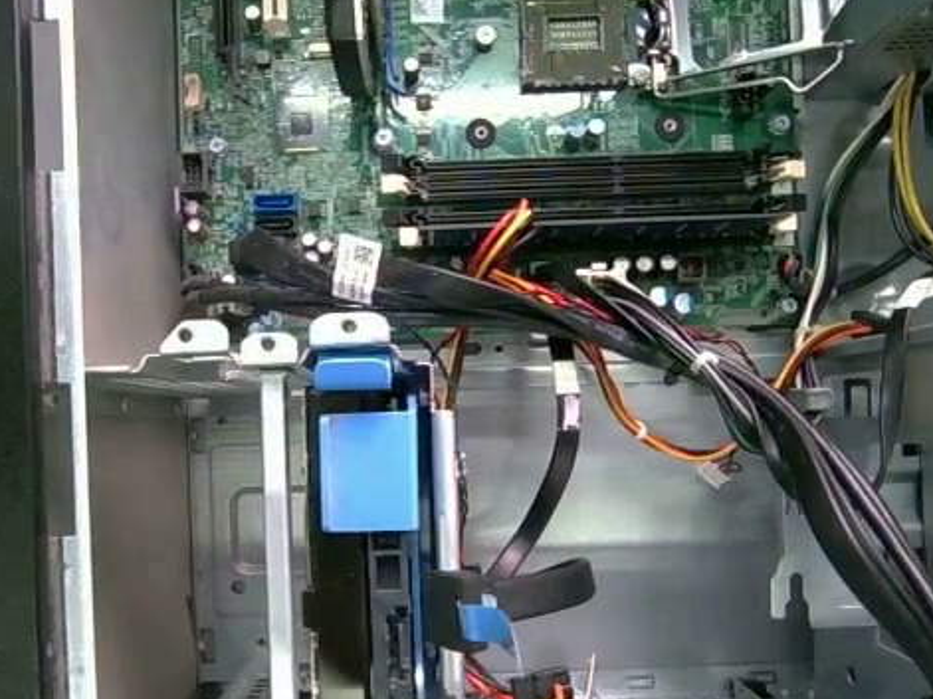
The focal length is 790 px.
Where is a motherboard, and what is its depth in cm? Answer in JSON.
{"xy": [387, 94], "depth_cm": 31.1}
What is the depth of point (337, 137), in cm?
31.2
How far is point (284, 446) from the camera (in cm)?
17.6
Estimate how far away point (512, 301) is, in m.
0.243
